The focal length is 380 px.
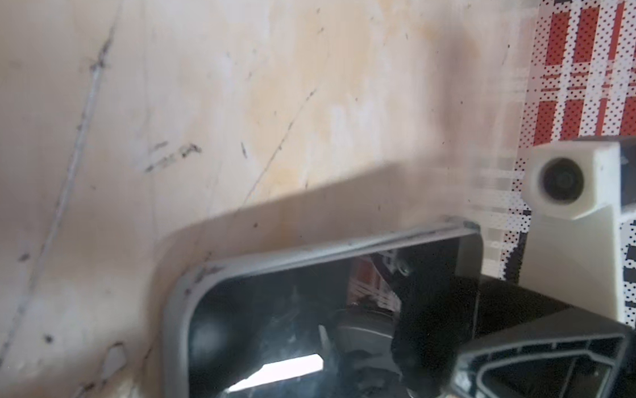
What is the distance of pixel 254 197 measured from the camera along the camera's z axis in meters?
0.111

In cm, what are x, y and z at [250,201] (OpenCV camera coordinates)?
(-2.0, 0.1, 11.0)

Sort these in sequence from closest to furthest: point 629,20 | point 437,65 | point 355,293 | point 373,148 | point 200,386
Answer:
point 200,386 < point 355,293 < point 373,148 < point 437,65 < point 629,20

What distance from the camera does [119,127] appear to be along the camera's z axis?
0.248 ft

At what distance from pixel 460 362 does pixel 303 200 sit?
0.081m

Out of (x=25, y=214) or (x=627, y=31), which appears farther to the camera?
(x=627, y=31)

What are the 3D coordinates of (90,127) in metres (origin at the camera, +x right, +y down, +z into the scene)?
(-0.043, -0.012, 0.071)

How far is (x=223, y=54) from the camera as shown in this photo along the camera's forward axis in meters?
0.097

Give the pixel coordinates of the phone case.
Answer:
(326, 249)

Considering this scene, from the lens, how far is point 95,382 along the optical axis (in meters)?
0.073

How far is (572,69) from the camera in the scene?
617 millimetres

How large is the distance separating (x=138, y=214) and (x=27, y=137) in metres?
0.024

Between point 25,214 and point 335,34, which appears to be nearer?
point 25,214

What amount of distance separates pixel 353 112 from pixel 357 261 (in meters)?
0.060

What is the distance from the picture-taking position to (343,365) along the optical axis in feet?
0.406

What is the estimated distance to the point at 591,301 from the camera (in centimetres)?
18.9

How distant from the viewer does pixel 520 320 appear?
19.7 cm

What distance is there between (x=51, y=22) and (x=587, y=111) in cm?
69.8
